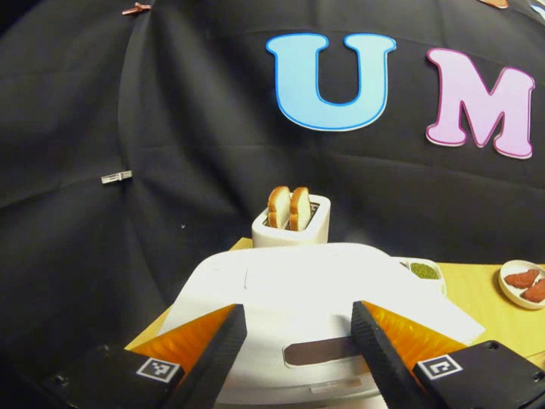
Is point (140, 237) in excess of 40 cm from the lens? Reply YES or NO.

YES

Tell me how far into the scene point (297, 62) sits, measured from the camera.

51.3 cm

depth of point (274, 180)

63.7 cm

Need depth of point (267, 182) from the camera.

64.4 cm

Tell me the distance between point (363, 45) and point (297, 62).

17.9 cm

What is the depth value of point (104, 240)?

63.4 cm

Quick one: depth of point (363, 45)?

44.5 cm

I want to know how far point (104, 240) is from point (267, 182).

56.1 cm

